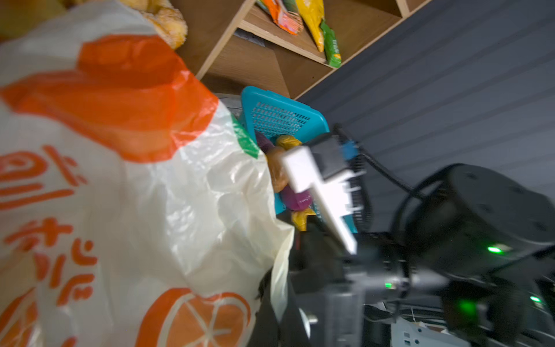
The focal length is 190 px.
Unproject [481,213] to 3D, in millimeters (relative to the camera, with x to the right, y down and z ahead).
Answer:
(123, 22, 116)

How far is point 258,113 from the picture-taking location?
37.8 cm

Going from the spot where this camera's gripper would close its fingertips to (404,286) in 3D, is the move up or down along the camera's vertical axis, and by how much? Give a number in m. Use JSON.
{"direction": "down", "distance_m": 0.036}

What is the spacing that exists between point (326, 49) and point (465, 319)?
0.45 metres

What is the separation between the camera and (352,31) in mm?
432

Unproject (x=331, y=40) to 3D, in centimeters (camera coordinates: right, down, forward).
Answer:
(11.4, -26.5, 41.4)

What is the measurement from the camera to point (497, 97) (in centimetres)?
39.3

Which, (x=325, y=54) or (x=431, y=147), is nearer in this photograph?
(x=325, y=54)

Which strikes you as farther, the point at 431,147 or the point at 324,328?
the point at 431,147

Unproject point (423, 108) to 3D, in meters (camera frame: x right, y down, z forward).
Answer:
(0.351, -0.148, 0.468)

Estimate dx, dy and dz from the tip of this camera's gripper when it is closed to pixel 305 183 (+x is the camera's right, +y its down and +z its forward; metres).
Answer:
(0.022, -0.044, 0.053)

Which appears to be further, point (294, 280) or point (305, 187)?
point (305, 187)

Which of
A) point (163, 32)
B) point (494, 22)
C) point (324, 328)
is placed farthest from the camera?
point (494, 22)

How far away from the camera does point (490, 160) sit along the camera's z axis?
0.43 meters

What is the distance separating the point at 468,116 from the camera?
426 millimetres

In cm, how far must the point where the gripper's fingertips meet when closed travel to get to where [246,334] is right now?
2.9

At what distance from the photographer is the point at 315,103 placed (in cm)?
62.5

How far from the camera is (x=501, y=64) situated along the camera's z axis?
1.243ft

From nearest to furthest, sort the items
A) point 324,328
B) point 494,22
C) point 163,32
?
point 324,328
point 163,32
point 494,22

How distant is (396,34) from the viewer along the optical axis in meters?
0.46

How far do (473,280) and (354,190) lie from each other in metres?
0.10

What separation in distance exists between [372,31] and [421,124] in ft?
0.78

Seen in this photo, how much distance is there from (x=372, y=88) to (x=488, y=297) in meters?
0.49

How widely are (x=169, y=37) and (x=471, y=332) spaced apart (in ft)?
1.38

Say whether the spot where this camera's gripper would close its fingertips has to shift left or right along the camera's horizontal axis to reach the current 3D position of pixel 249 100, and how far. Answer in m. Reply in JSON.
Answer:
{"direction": "left", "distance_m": 0.045}

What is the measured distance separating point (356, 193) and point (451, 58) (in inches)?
18.32

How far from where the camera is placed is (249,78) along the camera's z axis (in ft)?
1.52
